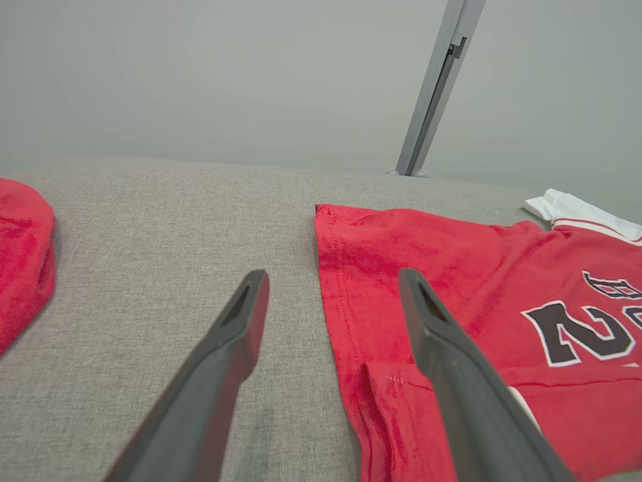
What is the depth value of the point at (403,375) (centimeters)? Around 15.8cm
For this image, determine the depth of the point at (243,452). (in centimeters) Around 14.4cm
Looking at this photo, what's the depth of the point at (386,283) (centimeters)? Around 22.9cm
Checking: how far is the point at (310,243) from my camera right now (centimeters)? Around 26.5cm
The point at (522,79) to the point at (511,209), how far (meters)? Around 0.426m
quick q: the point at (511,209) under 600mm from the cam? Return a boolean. True
